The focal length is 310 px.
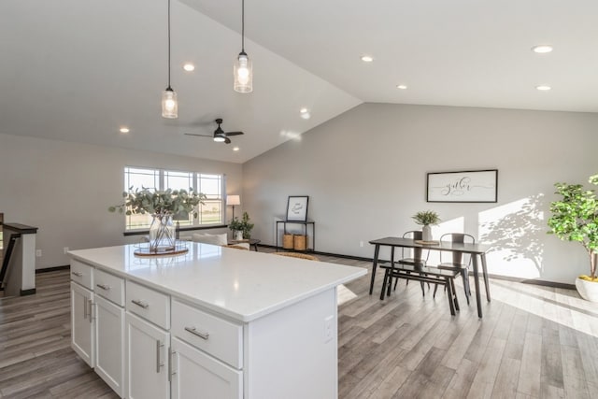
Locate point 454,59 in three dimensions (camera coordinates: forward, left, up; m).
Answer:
(3.09, -1.54, 1.39)

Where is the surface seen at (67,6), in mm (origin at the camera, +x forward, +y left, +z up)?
(2854, 2115, 1769)

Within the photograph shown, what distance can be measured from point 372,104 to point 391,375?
17.2ft

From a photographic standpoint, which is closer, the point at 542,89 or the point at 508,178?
the point at 542,89

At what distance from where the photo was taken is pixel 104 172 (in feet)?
20.1

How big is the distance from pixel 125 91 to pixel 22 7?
5.12ft

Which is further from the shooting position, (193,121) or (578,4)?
(193,121)

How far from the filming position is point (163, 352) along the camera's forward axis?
1.51 metres

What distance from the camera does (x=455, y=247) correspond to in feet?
12.5

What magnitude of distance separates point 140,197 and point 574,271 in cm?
561

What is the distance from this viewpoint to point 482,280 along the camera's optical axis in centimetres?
495

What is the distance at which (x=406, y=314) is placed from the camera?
3521mm

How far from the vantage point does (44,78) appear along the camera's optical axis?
3.78 metres

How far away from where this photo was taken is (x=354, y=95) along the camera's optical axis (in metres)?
5.73

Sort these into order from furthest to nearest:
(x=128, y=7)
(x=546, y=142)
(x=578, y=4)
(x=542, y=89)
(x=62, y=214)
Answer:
(x=62, y=214) → (x=546, y=142) → (x=542, y=89) → (x=128, y=7) → (x=578, y=4)

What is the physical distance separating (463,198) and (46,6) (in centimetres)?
592

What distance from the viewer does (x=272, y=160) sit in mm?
8102

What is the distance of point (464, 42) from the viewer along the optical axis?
2.69 meters

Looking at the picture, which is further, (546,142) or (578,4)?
(546,142)

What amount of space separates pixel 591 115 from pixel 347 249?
449cm

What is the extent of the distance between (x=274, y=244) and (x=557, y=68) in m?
6.50

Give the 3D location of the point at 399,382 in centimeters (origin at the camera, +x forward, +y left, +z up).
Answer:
(222, -71, -130)

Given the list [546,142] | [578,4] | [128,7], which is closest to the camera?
[578,4]
